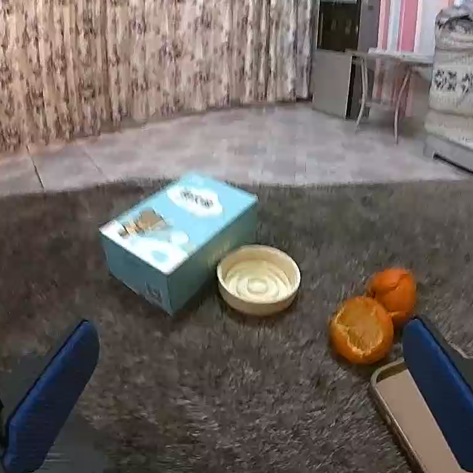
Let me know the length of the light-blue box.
around 11.5 cm
